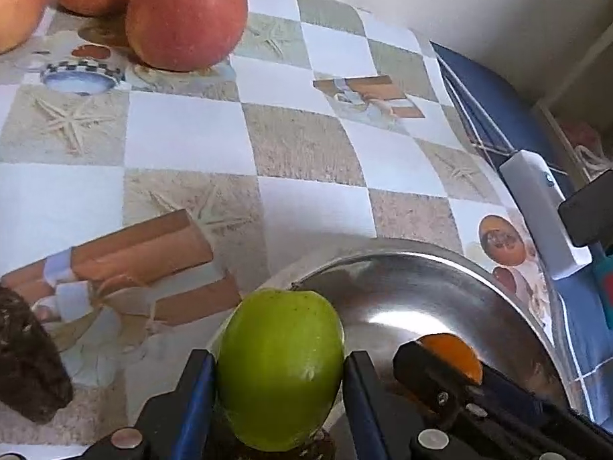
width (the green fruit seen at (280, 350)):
34 mm
